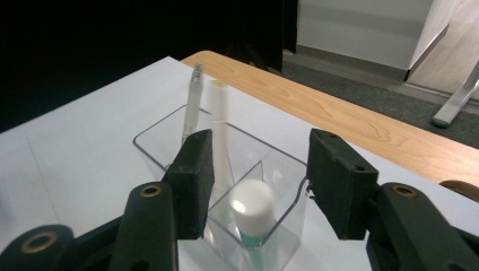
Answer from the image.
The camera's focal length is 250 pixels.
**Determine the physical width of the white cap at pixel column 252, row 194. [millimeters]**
24 millimeters

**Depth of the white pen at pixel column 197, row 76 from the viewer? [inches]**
8.2 inches

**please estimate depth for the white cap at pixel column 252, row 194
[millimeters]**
145 millimeters

